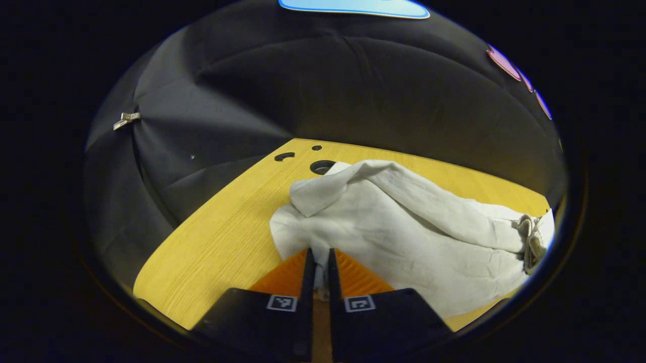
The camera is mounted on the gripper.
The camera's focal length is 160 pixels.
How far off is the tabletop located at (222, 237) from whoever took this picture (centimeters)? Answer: 15.6 cm.
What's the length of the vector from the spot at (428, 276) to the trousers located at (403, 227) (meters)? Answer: Straight line: 0.063 m.
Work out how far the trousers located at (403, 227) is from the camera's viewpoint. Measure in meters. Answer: It's 0.138 m away.
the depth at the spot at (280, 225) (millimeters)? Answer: It's about 166 mm away.
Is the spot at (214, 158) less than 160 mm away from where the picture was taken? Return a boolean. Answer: false
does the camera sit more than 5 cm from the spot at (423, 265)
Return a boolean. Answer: true
